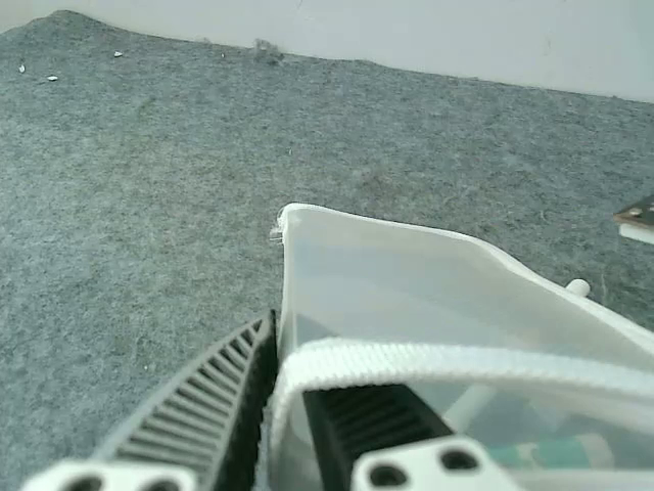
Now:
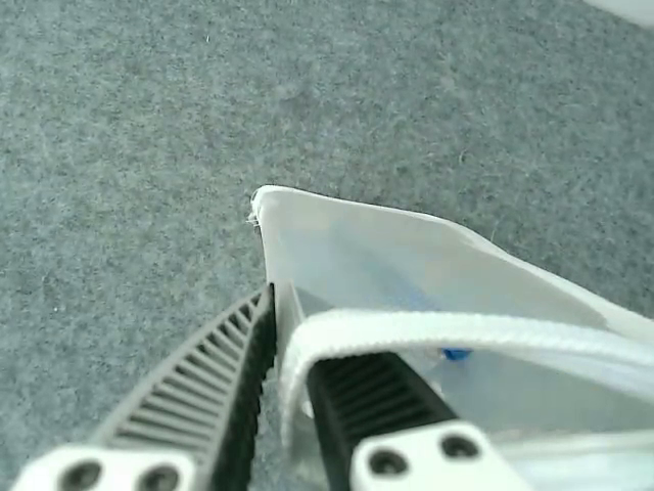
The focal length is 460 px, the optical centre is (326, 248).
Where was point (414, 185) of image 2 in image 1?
[500, 241]
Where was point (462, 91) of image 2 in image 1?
[526, 166]
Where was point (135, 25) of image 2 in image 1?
[230, 149]
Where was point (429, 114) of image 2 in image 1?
[499, 185]
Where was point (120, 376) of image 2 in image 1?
hidden
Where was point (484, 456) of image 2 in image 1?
on the gripper
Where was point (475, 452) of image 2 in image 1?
on the gripper
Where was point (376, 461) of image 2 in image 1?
on the gripper
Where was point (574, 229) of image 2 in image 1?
out of view
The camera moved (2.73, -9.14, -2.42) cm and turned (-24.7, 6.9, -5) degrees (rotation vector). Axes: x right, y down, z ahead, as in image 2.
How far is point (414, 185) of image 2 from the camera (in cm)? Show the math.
In image 1: (500, 241)
Lens distortion: small
Corrected for the turn = (500, 241) rotated by (24.7, -6.9, 5) degrees = (461, 47)
Parallax in y = 47 - 185 = -138 px
Pixels from centre = 47 - 248 = -201 px
Depth = (focal length * move down - pixels from centre * move ahead) / parallax = (460 * (-9.14) - (-201) * (-2.42)) / (-138) = (-4204.4 - 486.42) / (-138) = -4690.82 / (-138) = 34.0 cm
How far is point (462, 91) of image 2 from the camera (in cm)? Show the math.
In image 1: (526, 166)
Lens distortion: small
Corrected for the turn = (526, 166) rotated by (24.7, -6.9, 5) degrees = (508, -41)
Parallax in y = -41 - 91 = -132 px
Pixels from centre = -41 - 248 = -289 px
Depth = (focal length * move down - pixels from centre * move ahead) / parallax = (460 * (-9.14) - (-289) * (-2.42)) / (-132) = (-4204.4 - 699.38) / (-132) = -4903.78 / (-132) = 37.1 cm
